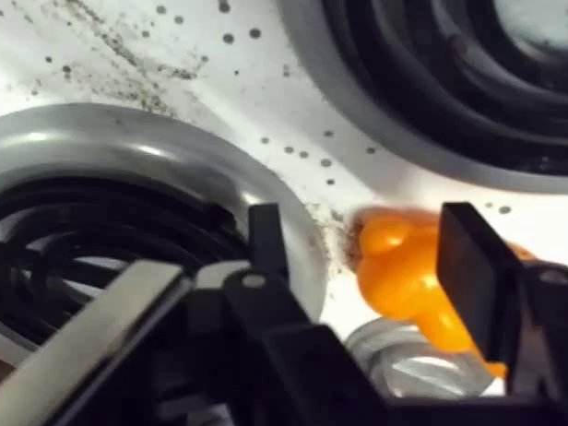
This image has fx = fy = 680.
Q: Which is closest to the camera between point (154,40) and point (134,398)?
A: point (134,398)
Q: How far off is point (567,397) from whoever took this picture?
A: about 9.2 cm
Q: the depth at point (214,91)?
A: about 17.6 cm
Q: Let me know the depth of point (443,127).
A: about 15.6 cm
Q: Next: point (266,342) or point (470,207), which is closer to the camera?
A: point (266,342)
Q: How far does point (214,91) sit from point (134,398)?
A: about 8.9 cm
